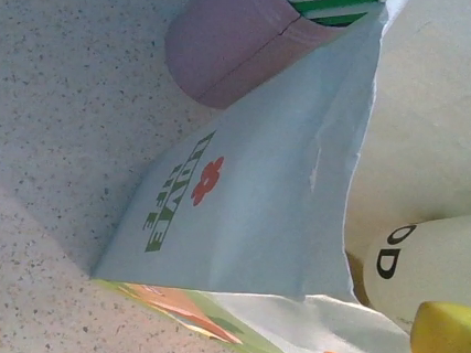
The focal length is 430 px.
Q1. How far forward, along the gripper's axis, is the bag seen at x=228, y=241 from the tips of the jaws, in cm?
A1. 5.4cm

